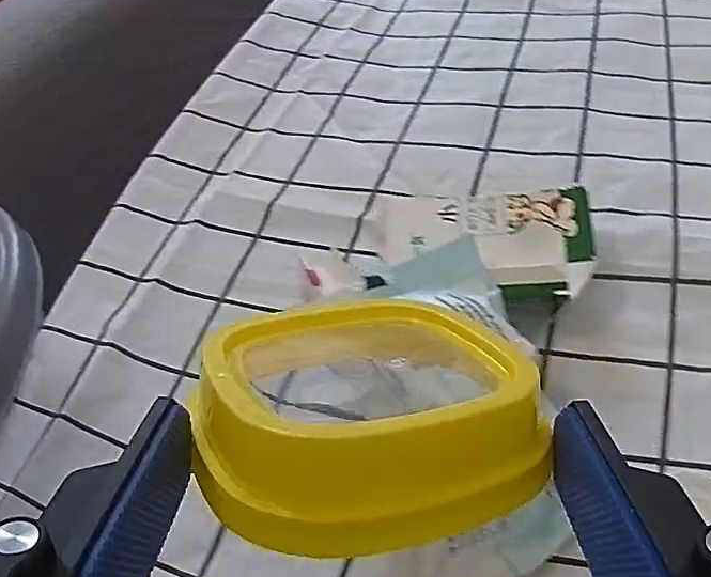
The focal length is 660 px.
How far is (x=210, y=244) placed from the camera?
1.016 ft

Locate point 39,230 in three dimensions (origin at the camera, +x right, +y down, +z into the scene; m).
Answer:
(-0.295, -0.050, 0.560)

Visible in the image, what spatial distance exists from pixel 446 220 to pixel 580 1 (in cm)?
25.9

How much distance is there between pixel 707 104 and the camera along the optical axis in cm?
30.8

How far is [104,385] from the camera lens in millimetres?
264

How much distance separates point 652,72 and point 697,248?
0.145 meters

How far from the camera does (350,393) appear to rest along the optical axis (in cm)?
12.9

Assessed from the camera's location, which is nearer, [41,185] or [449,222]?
[449,222]

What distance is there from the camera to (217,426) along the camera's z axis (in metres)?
0.110

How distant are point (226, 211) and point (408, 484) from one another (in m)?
0.243

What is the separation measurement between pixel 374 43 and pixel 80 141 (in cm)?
33.4

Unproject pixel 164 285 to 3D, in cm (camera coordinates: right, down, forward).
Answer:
(-8.9, -0.1, 29.6)

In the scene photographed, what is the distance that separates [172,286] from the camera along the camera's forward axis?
0.295 metres

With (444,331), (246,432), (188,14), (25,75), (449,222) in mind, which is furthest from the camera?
(188,14)

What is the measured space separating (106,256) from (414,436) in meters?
0.253

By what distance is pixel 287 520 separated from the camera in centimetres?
9.9

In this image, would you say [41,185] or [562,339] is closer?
[562,339]

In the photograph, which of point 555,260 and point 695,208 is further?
point 695,208

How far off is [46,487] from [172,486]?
16.6cm

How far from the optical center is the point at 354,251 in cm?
29.2

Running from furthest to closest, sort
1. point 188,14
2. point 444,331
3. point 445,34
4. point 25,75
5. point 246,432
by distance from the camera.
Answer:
point 188,14, point 25,75, point 445,34, point 444,331, point 246,432

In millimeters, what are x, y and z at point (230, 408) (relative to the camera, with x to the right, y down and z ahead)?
(-20, 20, 105)

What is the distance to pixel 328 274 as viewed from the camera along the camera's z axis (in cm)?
26.8
